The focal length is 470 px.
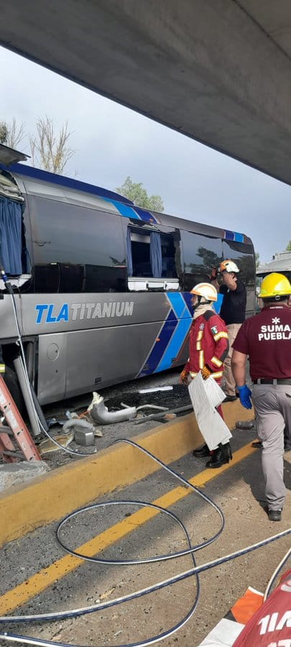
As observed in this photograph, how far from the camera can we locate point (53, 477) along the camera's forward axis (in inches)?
136

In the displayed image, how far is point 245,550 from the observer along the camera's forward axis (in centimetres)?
304

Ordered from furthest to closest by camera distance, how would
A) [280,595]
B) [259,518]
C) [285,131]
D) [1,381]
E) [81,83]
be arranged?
[285,131] → [81,83] → [1,381] → [259,518] → [280,595]

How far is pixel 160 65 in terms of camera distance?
15.8 feet

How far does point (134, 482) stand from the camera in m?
4.17

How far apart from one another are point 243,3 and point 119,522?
5085 mm

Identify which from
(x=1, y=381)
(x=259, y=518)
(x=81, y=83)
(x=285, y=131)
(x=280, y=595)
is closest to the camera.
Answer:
(x=280, y=595)

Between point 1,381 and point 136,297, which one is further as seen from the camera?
point 136,297

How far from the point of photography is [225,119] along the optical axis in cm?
630

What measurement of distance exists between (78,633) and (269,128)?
20.7 feet

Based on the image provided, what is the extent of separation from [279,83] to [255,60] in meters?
0.67

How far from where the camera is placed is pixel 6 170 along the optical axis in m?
5.72

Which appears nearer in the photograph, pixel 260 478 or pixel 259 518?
pixel 259 518

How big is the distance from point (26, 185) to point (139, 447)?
3.61 m

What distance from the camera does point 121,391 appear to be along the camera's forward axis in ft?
27.3

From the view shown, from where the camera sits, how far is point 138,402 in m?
7.40

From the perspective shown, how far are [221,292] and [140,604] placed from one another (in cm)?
559

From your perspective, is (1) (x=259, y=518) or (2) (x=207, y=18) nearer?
(1) (x=259, y=518)

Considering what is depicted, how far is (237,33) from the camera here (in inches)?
201

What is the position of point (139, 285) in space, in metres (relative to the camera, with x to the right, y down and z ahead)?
(-0.11, -0.64, 7.96)

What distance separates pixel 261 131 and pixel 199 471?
4.85 m

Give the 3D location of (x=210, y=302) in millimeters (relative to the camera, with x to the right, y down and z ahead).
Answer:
(665, -218, 4824)

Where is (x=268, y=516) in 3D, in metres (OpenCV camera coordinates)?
(0.93, 1.46, 3.55)
